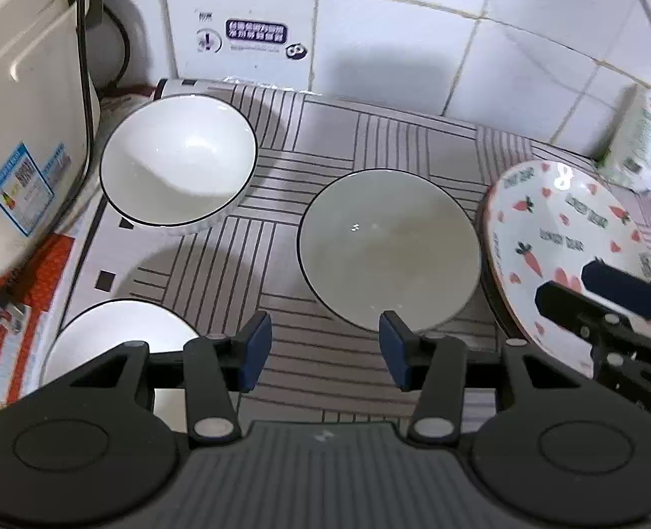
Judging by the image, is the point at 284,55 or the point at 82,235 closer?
the point at 82,235

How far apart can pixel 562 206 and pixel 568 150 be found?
14.2 centimetres

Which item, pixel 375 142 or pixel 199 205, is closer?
pixel 199 205

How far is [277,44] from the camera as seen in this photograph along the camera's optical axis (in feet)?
1.03

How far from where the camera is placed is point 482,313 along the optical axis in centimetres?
26.9

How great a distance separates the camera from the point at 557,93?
313 mm

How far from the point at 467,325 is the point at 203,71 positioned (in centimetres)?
35.2

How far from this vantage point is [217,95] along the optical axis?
328 millimetres

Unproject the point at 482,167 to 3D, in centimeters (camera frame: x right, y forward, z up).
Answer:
(15.5, 33.6, 9.3)

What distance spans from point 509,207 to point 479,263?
94 mm

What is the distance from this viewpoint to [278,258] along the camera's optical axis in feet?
0.91

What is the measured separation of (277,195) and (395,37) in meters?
0.18

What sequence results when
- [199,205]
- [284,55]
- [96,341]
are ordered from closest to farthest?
[96,341], [199,205], [284,55]

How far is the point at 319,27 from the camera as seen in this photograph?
0.29 meters

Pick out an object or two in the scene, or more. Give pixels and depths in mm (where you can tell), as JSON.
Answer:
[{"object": "carrot-and-heart plate", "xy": [563, 243], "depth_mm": 277}, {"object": "tiled wall", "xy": [393, 22], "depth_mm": 281}, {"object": "shallow grey bowl", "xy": [390, 248]}, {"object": "deep white bowl", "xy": [179, 161], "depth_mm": 281}]

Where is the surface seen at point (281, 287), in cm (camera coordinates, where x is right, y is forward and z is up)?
(-3.2, 26.7, -1.6)

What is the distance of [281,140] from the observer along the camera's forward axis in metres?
0.33

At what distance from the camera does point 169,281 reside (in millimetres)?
260
